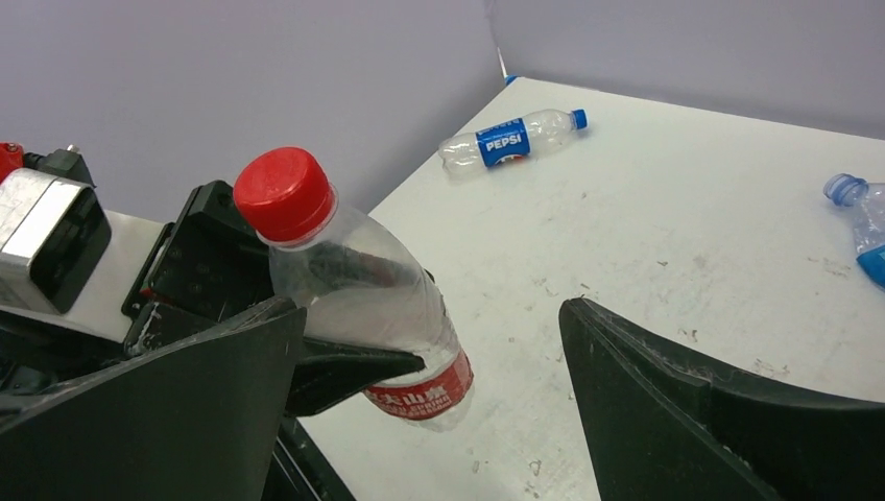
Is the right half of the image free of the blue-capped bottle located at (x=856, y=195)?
No.
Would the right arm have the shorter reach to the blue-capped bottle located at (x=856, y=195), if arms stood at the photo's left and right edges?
Yes.
